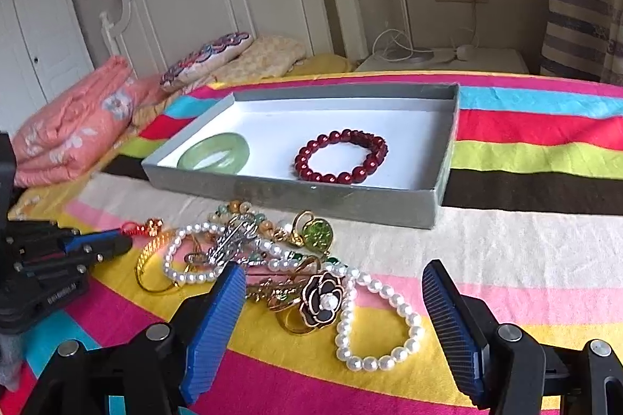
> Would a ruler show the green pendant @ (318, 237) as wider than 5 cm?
no
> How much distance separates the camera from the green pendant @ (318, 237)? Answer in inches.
8.2 in, roughly.
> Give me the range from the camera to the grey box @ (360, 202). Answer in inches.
Roughly 8.2 in.
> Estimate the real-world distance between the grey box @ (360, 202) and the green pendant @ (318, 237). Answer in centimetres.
Approximately 3.4 cm.
